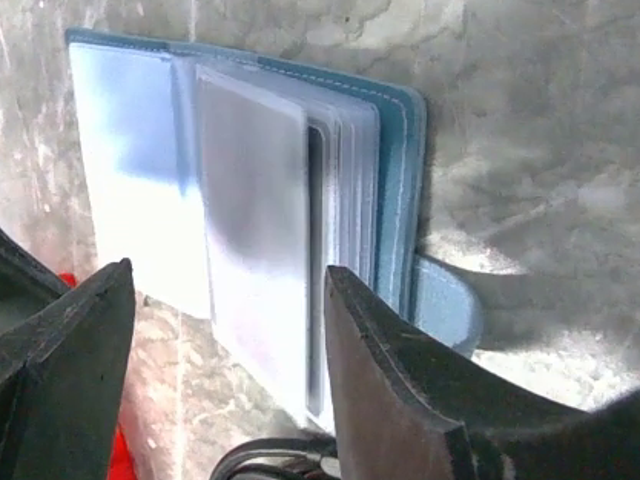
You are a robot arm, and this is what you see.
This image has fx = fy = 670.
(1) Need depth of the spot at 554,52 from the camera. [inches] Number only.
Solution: 5.0
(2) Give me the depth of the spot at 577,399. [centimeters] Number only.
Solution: 14.8
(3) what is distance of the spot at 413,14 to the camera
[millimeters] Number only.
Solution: 146
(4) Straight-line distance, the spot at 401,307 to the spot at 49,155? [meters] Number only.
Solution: 0.243
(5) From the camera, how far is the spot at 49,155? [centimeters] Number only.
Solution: 34.0
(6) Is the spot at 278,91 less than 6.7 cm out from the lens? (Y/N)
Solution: N
